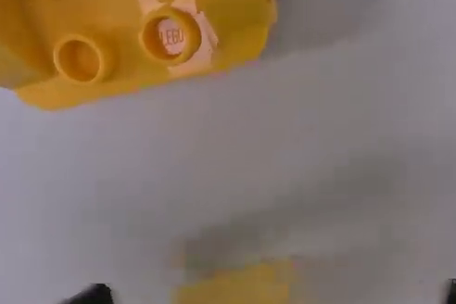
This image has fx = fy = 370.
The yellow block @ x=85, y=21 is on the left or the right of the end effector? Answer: left
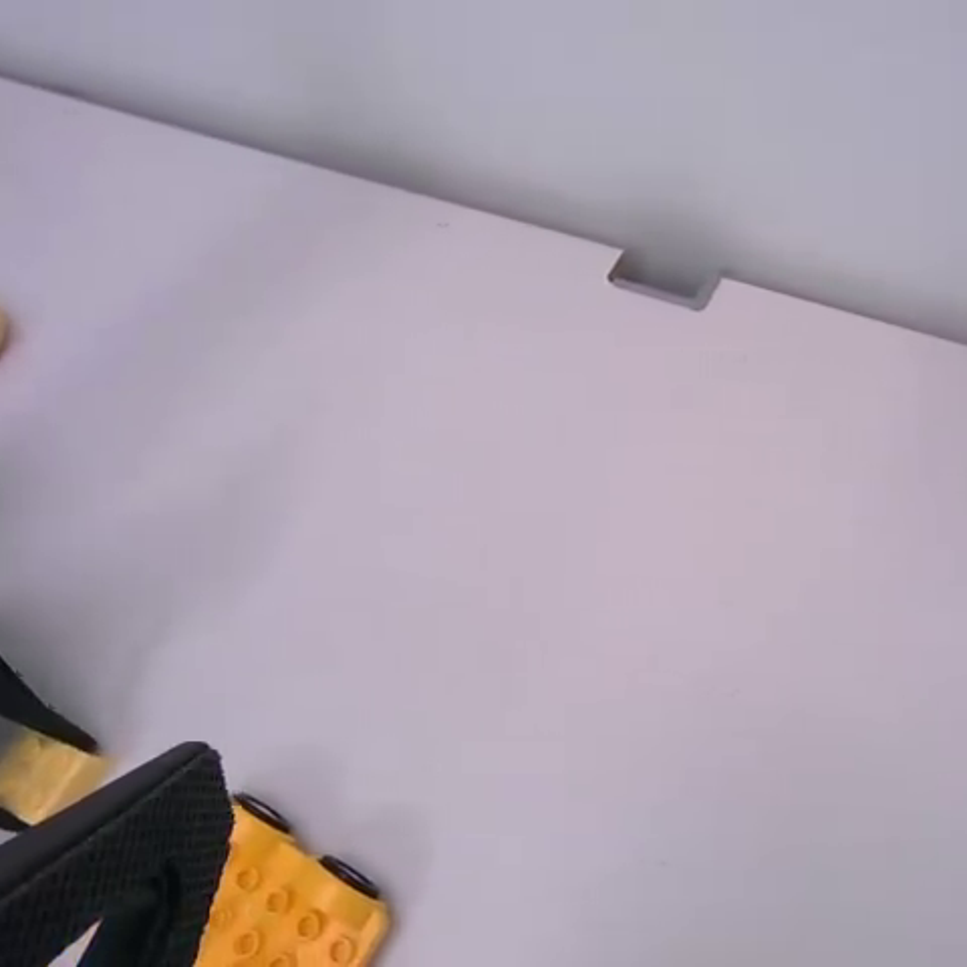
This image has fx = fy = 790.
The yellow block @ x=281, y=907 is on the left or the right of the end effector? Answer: left
